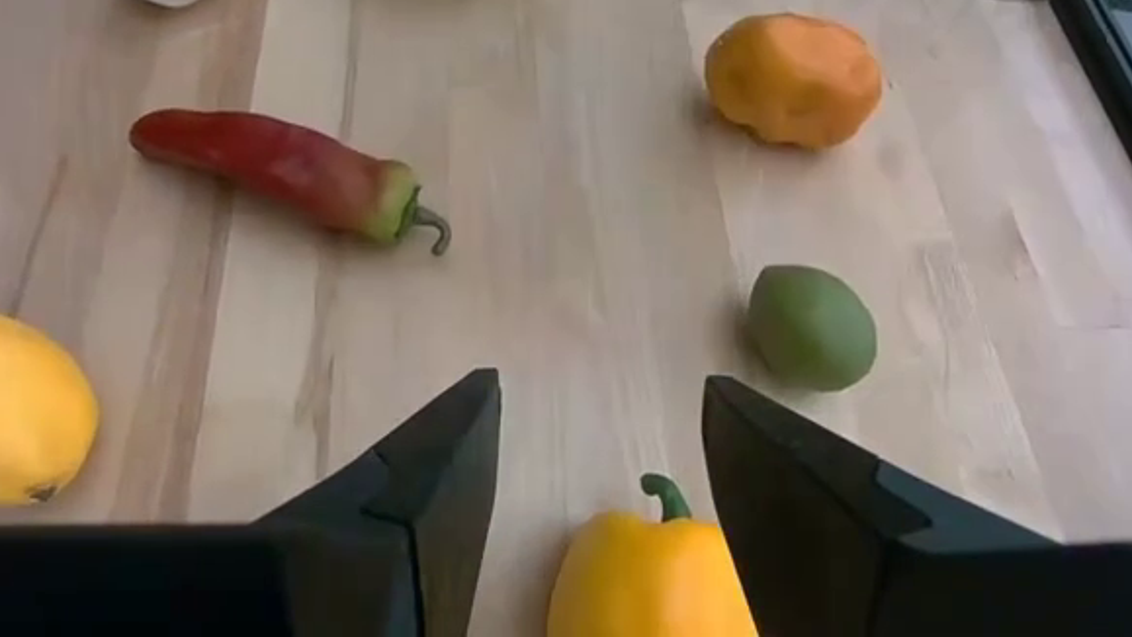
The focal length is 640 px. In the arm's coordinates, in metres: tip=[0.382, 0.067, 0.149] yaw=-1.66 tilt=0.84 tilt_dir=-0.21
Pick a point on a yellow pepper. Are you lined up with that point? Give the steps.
Yellow pepper: at (648, 585)
Spot straight below the gripper: (523, 515)
Gap right in the picture ≈ 0.031 m
Gap up in the picture ≈ -0.027 m
Picture right, in the arm's axes = (cos(yaw), sin(yaw)) = (cos(-1.66), sin(-1.66)) = (-0.089, -0.996)
Picture up, in the arm's axes = (-sin(yaw), cos(yaw)) = (0.996, -0.089)
Move = gap right × picture right + gap up × picture up = 0.031 × (-0.089, -0.996) + (-0.027) × (0.996, -0.089) = (-0.030, -0.028) m
Goal = tip + move = (0.382, 0.067) + (-0.030, -0.028) = (0.352, 0.039) m
Distance to move = √((-0.030)² + (-0.028)²) = 0.041 m
Lined up (within 0.02 m)? 0.041 ≥ 0.02, so no
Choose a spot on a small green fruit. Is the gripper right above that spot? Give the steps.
Small green fruit: at (808, 317)
Spot straight below the gripper: (523, 515)
Gap right in the picture ≈ 0.116 m
Gap up in the picture ≈ 0.077 m
Picture right, in the arm's axes = (cos(yaw), sin(yaw)) = (cos(-1.66), sin(-1.66)) = (-0.089, -0.996)
Picture up, in the arm's axes = (-sin(yaw), cos(yaw)) = (0.996, -0.089)
Move = gap right × picture right + gap up × picture up = 0.116 × (-0.089, -0.996) + 0.077 × (0.996, -0.089) = (0.066, -0.122) m
Goal = tip + move = (0.382, 0.067) + (0.066, -0.122) = (0.448, -0.055) m
Distance to move = √(0.066² + (-0.122)²) = 0.139 m
Lined up (within 0.02 m)? 0.139 ≥ 0.02, so no
